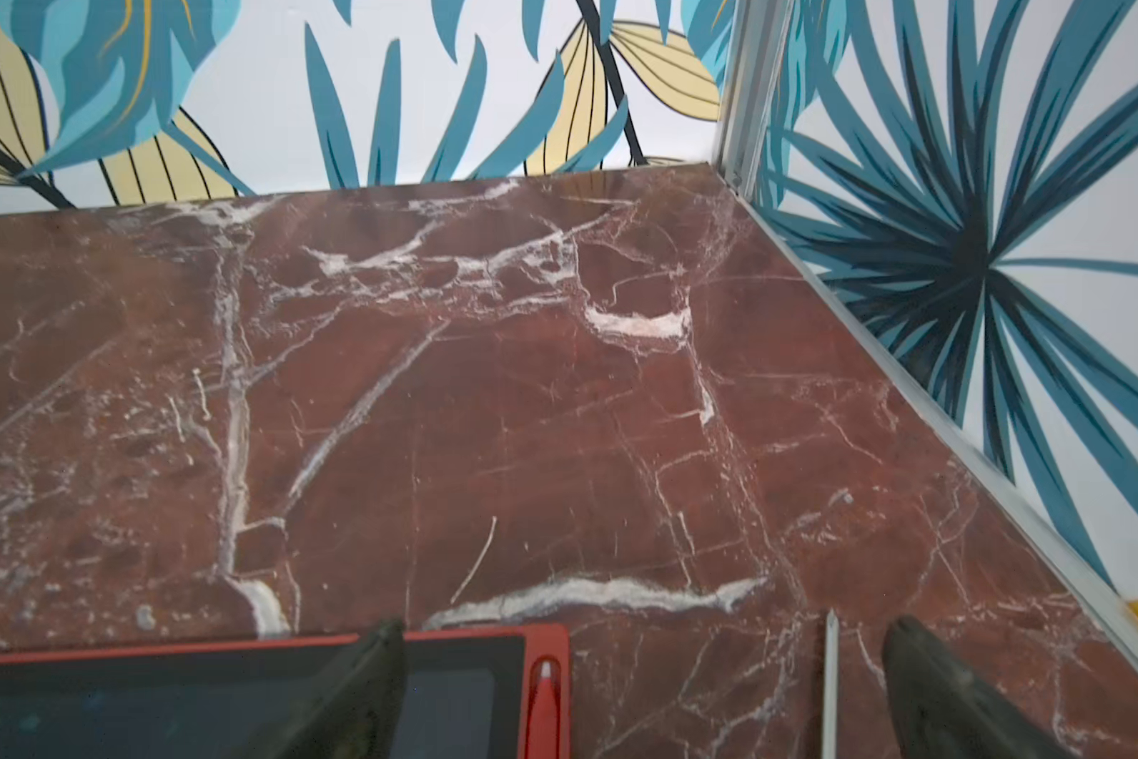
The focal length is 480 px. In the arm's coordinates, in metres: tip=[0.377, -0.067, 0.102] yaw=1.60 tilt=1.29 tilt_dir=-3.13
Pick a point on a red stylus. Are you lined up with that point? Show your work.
Red stylus: at (542, 728)
Where the gripper would land if it went straight down: (626, 752)
Error right in the image ≈ -0.028 m
Error up in the image ≈ 0.005 m
Image right, in the arm's axes = (cos(yaw), sin(yaw)) = (cos(1.60), sin(1.60)) = (-0.029, 1.000)
Image up, in the arm's axes = (-sin(yaw), cos(yaw)) = (-1.000, -0.029)
Move = error right * image right + error up * image up = -0.028 * (-0.029, 1.000) + 0.005 * (-1.000, -0.029) = (-0.004, -0.028) m
Target = tip + move = (0.377, -0.067) + (-0.004, -0.028) = (0.373, -0.095) m
Length of the move = sqrt((-0.004)^2 + (-0.028)^2) = 0.028 m
Lined up (within 0.02 m)? 0.028 >= 0.02, so no
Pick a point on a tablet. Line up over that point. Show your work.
Tablet: at (118, 722)
Where the gripper would land if it went straight down: (626, 752)
Error right in the image ≈ -0.156 m
Error up in the image ≈ 0.003 m
Image right, in the arm's axes = (cos(yaw), sin(yaw)) = (cos(1.60), sin(1.60)) = (-0.029, 1.000)
Image up, in the arm's axes = (-sin(yaw), cos(yaw)) = (-1.000, -0.029)
Move = error right * image right + error up * image up = -0.156 * (-0.029, 1.000) + 0.003 * (-1.000, -0.029) = (0.002, -0.156) m
Target = tip + move = (0.377, -0.067) + (0.002, -0.156) = (0.379, -0.223) m
Length of the move = sqrt(0.002^2 + (-0.156)^2) = 0.156 m
Lined up already (within 0.02 m)? 0.156 >= 0.02, so no
